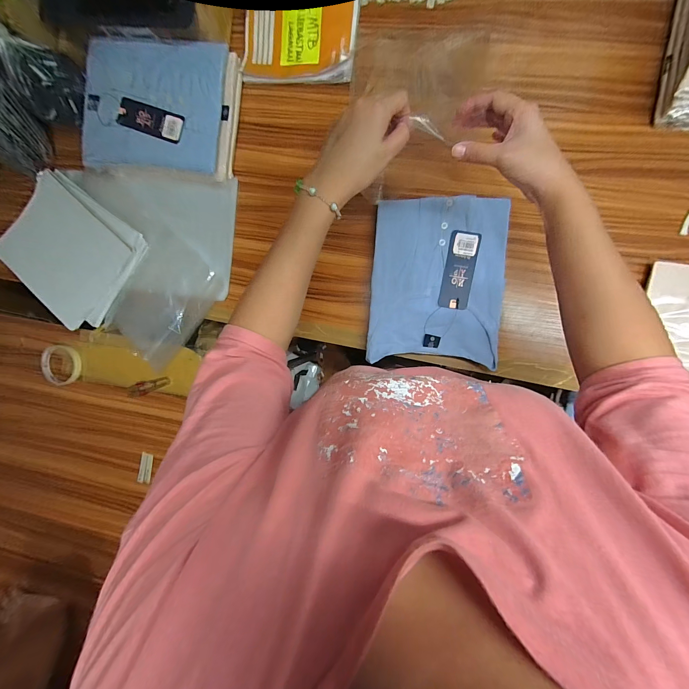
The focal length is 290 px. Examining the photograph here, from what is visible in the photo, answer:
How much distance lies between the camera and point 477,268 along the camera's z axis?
1.548ft

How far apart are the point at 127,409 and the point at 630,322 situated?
830 mm

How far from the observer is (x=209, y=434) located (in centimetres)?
23.6

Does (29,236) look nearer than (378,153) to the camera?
No

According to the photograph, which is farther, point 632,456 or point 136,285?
point 136,285

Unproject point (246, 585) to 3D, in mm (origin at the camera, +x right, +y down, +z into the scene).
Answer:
(-47, 116, 142)

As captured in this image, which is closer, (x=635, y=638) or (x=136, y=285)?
(x=635, y=638)

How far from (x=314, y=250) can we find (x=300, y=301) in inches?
2.33

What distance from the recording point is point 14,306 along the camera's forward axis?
104.7cm

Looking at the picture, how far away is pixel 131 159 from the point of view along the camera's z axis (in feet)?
1.748

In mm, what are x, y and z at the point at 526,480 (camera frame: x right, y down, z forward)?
(118, 89, 192)

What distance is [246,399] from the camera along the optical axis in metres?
0.269

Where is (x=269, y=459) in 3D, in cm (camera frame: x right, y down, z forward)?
(-5.6, 8.5, 22.0)

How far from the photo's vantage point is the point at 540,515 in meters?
0.171

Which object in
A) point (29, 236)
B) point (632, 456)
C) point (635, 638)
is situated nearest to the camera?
point (635, 638)

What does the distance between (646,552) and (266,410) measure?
0.262 metres

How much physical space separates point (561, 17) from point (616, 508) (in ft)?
2.322

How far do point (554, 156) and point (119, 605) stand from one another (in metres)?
0.471

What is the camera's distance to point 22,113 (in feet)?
1.775

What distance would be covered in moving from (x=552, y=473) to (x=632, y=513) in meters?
0.039

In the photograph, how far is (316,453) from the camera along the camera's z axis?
213 mm

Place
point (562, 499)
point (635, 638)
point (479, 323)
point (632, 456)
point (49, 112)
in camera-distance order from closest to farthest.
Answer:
point (635, 638), point (562, 499), point (632, 456), point (479, 323), point (49, 112)

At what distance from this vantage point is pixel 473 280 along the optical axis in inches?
18.64
